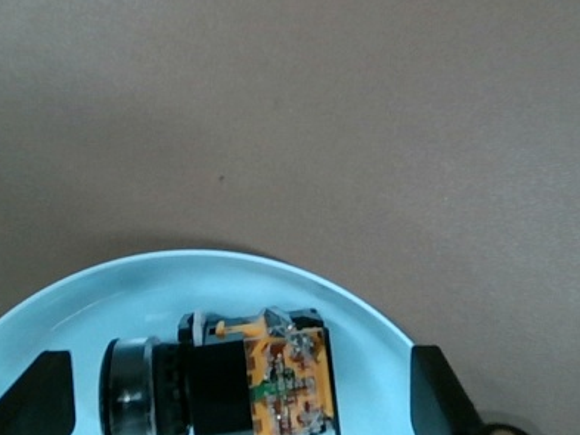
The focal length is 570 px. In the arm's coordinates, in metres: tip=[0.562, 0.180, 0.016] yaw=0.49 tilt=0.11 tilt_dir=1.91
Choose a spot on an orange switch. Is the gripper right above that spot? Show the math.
Orange switch: at (245, 381)
Going straight down, the gripper lands at: (244, 360)
Error right in the image ≈ 0.000 m
Error up in the image ≈ -0.006 m
Image right, in the arm's axes = (cos(yaw), sin(yaw)) = (cos(0.49), sin(0.49)) = (0.882, 0.471)
Image up, in the arm's axes = (-sin(yaw), cos(yaw)) = (-0.471, 0.882)
Move = error right × image right + error up × image up = 0.000 × (0.882, 0.471) + (-0.006) × (-0.471, 0.882) = (0.003, -0.005) m
Target = tip + move = (0.562, 0.180) + (0.003, -0.005) = (0.565, 0.175) m
Length of the move = √(0.003² + (-0.005)²) = 0.006 m
Lined up (within 0.02 m)? 0.006 < 0.02, so yes
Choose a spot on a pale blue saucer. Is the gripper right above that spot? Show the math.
Pale blue saucer: at (157, 286)
Going straight down, the gripper lands at: (244, 360)
Error right in the image ≈ -0.029 m
Error up in the image ≈ 0.018 m
Image right, in the arm's axes = (cos(yaw), sin(yaw)) = (cos(0.49), sin(0.49)) = (0.882, 0.471)
Image up, in the arm's axes = (-sin(yaw), cos(yaw)) = (-0.471, 0.882)
Move = error right × image right + error up × image up = -0.029 × (0.882, 0.471) + 0.018 × (-0.471, 0.882) = (-0.034, 0.002) m
Target = tip + move = (0.562, 0.180) + (-0.034, 0.002) = (0.528, 0.182) m
Length of the move = √((-0.034)² + 0.002²) = 0.034 m
Lined up (within 0.02 m)? 0.034 ≥ 0.02, so no
